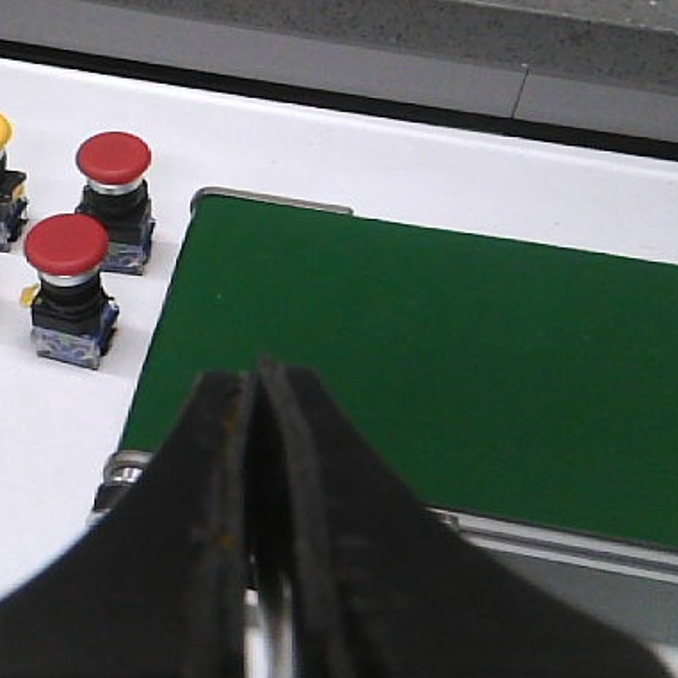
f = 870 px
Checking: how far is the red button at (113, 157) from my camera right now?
Around 44.6 cm.
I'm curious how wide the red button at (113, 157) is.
roughly 3.7 cm
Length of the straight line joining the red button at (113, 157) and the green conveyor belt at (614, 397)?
I'd say 25.8 cm.
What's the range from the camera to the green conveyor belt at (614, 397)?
36.4 cm.
